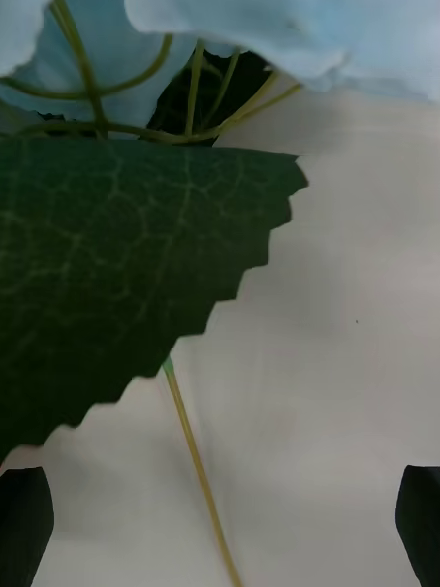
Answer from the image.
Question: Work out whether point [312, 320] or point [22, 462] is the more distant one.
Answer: point [22, 462]

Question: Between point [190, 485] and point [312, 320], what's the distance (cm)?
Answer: about 8.8 cm

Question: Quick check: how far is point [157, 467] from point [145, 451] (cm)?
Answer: about 0.9 cm

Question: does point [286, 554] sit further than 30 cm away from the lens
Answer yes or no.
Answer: no

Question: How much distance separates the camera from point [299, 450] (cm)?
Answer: about 15.5 cm

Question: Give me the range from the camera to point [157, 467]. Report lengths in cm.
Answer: about 16.6 cm

